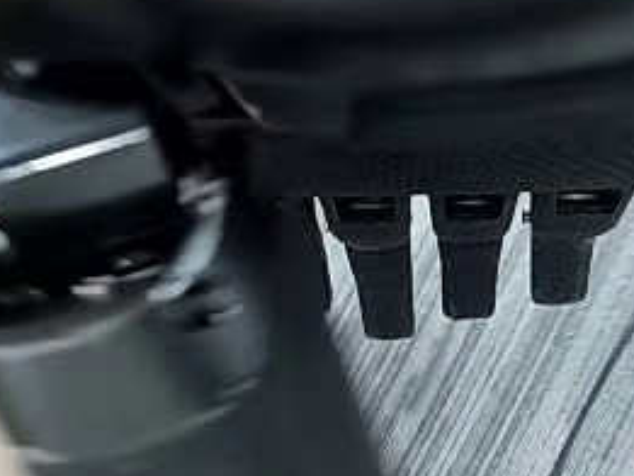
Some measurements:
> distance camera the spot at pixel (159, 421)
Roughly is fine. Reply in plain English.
It's roughly 6 cm from the lens.
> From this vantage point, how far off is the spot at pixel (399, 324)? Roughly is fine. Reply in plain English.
Approximately 17 cm.
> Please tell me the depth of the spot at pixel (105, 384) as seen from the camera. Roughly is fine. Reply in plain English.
Close to 6 cm.
